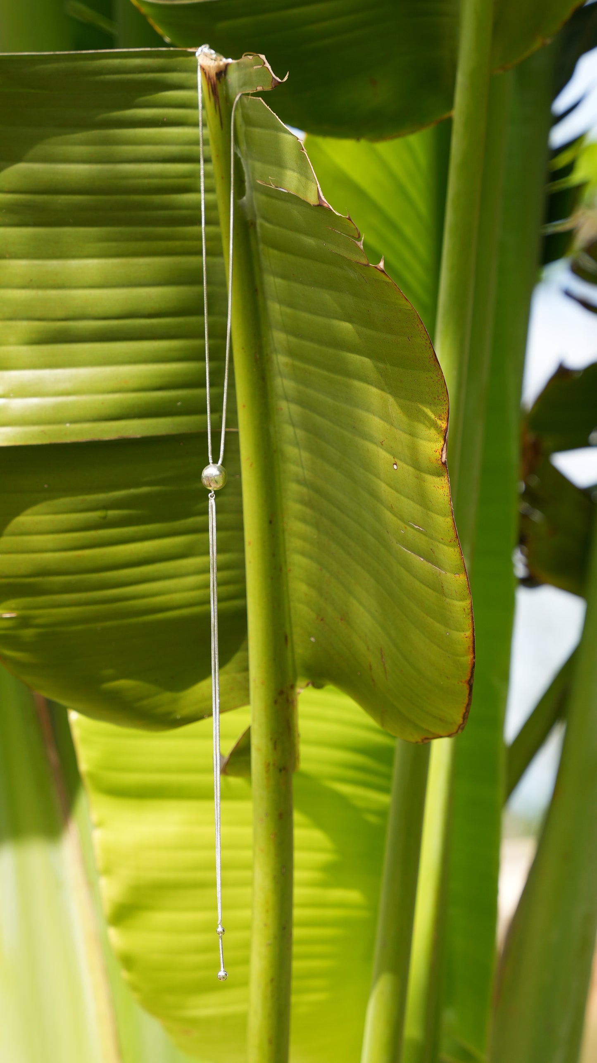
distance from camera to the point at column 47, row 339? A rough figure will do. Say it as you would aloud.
sixteen inches
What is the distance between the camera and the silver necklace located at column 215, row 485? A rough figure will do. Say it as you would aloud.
fifteen inches
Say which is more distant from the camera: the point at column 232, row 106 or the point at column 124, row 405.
the point at column 124, row 405
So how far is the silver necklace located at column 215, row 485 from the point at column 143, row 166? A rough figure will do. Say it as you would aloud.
six inches
